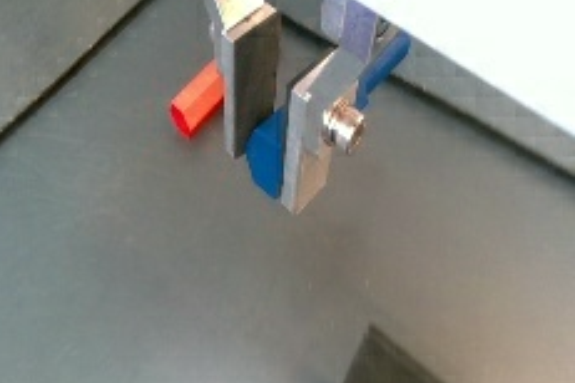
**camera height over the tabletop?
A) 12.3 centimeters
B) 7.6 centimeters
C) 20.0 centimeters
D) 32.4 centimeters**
C

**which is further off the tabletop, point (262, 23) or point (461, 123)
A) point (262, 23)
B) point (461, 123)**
A

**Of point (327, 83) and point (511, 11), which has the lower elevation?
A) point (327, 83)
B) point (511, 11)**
A

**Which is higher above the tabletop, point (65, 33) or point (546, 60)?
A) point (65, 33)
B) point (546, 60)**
B

